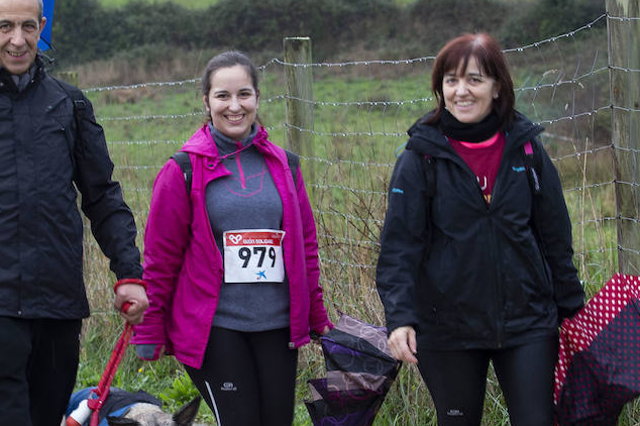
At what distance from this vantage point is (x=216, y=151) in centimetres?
525

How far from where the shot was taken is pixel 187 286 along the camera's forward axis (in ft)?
17.1

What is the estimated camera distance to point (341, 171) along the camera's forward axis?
7.90 meters

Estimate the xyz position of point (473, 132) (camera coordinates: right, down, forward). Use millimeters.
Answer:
(536, -279, 4998)

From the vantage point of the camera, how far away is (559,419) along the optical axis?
5.15 meters

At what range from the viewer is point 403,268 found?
4.93 meters

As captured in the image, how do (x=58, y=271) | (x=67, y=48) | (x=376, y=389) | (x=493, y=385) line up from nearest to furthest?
1. (x=58, y=271)
2. (x=376, y=389)
3. (x=493, y=385)
4. (x=67, y=48)

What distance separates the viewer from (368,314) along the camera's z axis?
729 centimetres

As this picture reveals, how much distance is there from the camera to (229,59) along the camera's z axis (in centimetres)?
525

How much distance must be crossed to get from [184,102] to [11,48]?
1865 centimetres

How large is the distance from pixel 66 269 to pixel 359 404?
1428 millimetres

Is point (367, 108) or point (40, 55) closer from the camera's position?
point (40, 55)

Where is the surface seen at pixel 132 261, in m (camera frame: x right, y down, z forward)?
(-0.66, 0.17, 4.92)

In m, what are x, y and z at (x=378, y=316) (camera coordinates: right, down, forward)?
(0.29, 0.53, 7.21)

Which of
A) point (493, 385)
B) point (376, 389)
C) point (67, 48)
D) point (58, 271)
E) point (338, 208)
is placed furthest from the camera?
point (67, 48)

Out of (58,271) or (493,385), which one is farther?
(493,385)

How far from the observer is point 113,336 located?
933 centimetres

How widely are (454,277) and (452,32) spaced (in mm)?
43481

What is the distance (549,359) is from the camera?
196 inches

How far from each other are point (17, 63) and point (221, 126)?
0.90 meters

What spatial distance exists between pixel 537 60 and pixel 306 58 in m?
26.7

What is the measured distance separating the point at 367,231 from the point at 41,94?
2999 millimetres

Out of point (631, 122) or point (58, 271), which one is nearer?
point (58, 271)
